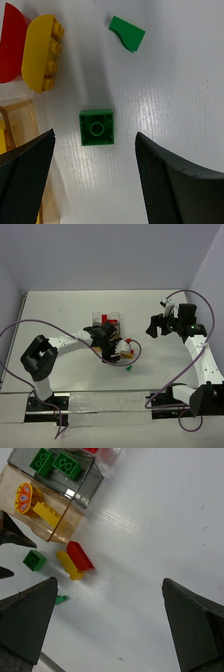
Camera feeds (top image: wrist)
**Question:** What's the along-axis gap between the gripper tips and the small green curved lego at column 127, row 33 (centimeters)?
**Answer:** 7.8 cm

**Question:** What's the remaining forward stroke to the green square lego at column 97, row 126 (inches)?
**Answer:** 0.8 in

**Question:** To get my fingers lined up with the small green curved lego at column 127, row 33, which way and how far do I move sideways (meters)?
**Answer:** right 0.028 m

